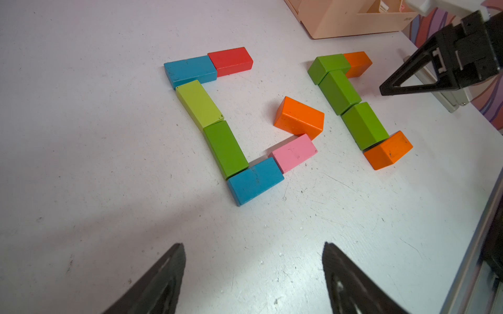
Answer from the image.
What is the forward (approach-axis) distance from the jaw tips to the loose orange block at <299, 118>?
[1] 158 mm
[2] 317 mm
[1]
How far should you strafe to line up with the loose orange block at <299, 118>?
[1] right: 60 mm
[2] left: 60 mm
[1]
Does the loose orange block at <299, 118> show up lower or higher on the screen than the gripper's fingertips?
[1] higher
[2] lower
[1]
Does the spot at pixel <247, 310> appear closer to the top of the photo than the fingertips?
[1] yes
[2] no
[2]
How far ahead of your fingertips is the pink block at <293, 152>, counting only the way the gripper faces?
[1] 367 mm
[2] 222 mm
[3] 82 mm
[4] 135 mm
[4]
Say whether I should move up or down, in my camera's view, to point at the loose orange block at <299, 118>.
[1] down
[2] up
[2]
